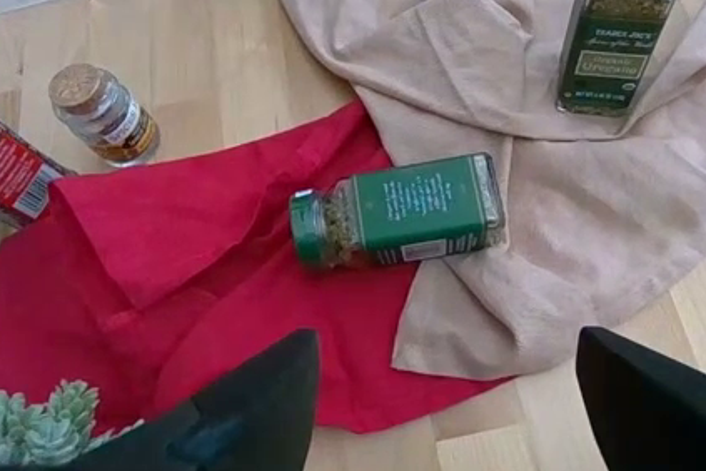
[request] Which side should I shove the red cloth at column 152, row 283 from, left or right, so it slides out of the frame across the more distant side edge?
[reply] Left.
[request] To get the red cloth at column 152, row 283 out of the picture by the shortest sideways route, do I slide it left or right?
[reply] Left.
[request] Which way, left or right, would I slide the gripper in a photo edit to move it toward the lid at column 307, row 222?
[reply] Left.
